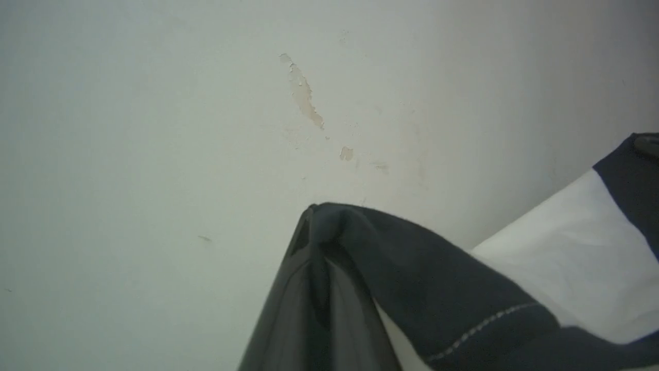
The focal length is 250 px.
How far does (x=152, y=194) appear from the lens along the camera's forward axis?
260mm

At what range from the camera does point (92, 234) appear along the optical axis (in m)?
0.252

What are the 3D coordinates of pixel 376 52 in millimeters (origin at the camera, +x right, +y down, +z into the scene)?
(57, -149, 296)

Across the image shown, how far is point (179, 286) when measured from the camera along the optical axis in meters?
0.272

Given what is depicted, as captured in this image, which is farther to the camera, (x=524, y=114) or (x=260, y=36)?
(x=524, y=114)

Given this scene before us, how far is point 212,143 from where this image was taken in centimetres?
26.8

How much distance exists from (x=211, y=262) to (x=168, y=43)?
0.234 m

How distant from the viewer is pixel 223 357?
0.943ft

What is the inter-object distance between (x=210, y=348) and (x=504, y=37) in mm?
556

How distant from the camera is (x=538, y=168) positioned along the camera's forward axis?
34.5 centimetres

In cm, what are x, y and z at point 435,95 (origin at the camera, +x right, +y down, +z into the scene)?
(13.3, -10.4, 31.1)

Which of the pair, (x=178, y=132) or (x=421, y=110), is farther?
(x=421, y=110)

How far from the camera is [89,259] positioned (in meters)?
0.253

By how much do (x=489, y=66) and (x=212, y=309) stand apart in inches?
17.83

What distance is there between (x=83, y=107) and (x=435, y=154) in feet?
1.262

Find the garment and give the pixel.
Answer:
(443, 289)

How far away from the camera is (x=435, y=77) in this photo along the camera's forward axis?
311 millimetres
